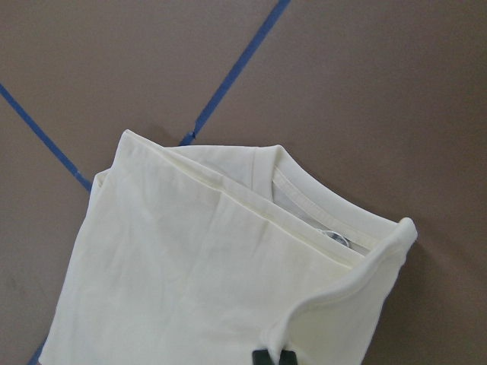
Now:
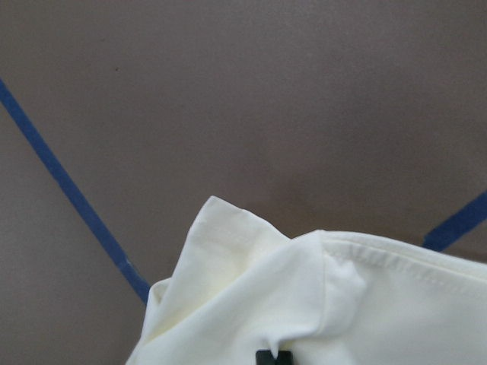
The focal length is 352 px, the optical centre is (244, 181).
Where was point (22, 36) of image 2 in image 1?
[21, 73]
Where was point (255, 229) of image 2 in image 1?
[126, 136]
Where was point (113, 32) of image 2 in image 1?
[61, 61]
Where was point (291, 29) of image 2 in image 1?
[134, 42]
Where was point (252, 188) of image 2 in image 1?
[127, 120]
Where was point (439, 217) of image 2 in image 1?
[199, 112]
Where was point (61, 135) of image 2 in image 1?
[43, 118]
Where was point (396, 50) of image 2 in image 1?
[174, 42]
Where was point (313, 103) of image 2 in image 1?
[146, 74]
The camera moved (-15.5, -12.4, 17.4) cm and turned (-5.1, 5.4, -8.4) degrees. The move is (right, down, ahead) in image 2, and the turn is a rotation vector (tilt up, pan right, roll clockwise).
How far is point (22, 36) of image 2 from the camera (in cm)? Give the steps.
Match in image 1: (21, 73)
Lens distortion: small
Corrected for the turn = (21, 73) rotated by (5.1, -5.4, 8.4) degrees = (-15, -9)
Parallax in y = -9 - 36 = -45 px
Pixels from centre = -9 - 181 = -190 px
Depth = (focal length * move down - pixels from centre * move ahead) / parallax = (352 * (-12.4) - (-190) * 17.4) / (-45) = (-4364.8 - (-3306)) / (-45) = -1058.8 / (-45) = 23.5 cm
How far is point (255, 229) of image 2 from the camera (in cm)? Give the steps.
Match in image 1: (126, 136)
Lens distortion: small
Corrected for the turn = (126, 136) rotated by (5.1, -5.4, 8.4) degrees = (96, 81)
Parallax in x = 96 - 255 = -159 px
Pixels from centre = 96 - 244 = -148 px
Depth = (focal length * move right - pixels from centre * move ahead) / parallax = (352 * (-15.5) - (-148) * 17.4) / (-159) = (-5456 - (-2575.2)) / (-159) = -2880.8 / (-159) = 18.1 cm
